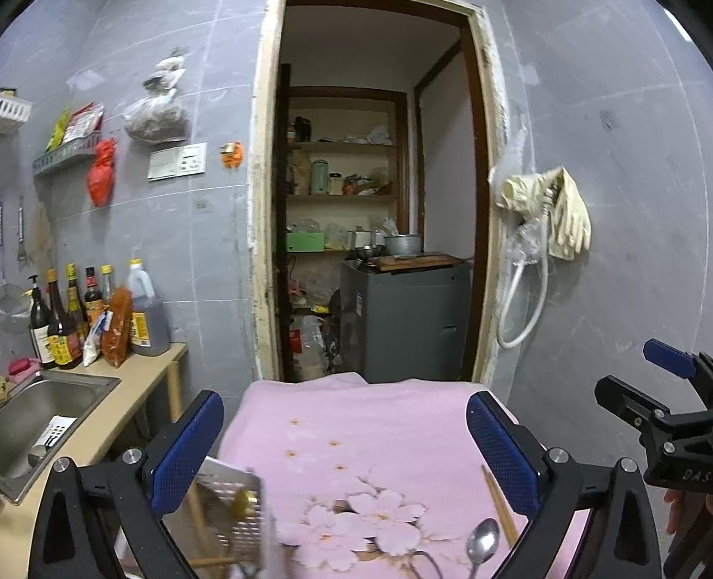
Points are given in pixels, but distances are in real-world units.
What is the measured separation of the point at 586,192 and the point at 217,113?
1.002 meters

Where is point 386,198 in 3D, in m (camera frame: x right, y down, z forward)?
(0.219, -0.657, 2.054)

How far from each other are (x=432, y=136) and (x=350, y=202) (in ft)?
2.443

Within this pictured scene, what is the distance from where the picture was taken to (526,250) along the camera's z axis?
27.66 inches

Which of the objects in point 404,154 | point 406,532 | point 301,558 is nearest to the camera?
point 301,558

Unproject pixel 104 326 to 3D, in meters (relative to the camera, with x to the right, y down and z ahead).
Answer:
(-0.645, 0.082, 0.543)

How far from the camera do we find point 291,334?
65.21 inches

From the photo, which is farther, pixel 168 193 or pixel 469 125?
pixel 469 125

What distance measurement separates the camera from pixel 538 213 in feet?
2.193

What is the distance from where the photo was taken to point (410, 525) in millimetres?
250

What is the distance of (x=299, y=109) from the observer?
185.1cm

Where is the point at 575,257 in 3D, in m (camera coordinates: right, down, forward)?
(0.609, -0.099, 0.648)

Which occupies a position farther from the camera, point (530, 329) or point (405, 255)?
point (405, 255)

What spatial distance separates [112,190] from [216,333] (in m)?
0.541

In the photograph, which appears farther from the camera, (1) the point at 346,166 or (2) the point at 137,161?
(1) the point at 346,166

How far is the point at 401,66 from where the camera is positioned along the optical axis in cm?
160.5

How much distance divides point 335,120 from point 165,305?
1826 mm

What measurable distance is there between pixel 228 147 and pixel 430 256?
0.982 meters

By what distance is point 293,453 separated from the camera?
359mm

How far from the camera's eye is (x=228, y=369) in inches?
30.03

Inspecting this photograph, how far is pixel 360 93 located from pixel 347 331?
1.662 metres

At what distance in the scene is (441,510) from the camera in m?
0.268

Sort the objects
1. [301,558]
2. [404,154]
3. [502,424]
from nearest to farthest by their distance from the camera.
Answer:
1. [502,424]
2. [301,558]
3. [404,154]
